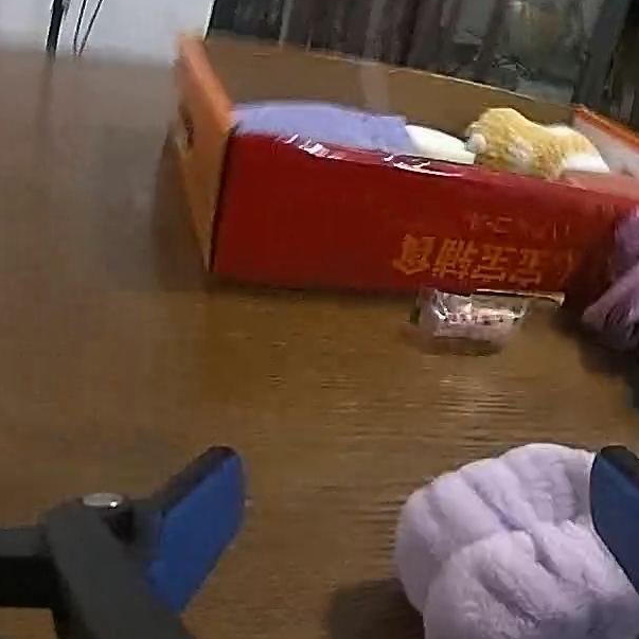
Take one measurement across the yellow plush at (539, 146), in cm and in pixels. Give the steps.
True size ≈ 9.7 cm
Endpoints: (468, 131), (599, 159)
Size in the image = √((599 - 468)² + (159 - 131)²) = 134 px
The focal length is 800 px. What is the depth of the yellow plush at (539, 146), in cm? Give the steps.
Depth = focal length × true size / size in the image = 800 × 9.7 / 134 = 57.9 cm
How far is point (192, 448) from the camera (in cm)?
23.9
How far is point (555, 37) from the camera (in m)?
2.357
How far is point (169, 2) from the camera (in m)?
1.850
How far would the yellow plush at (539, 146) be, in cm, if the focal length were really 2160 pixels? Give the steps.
Depth = focal length × true size / size in the image = 2160 × 9.7 / 134 = 156.4 cm
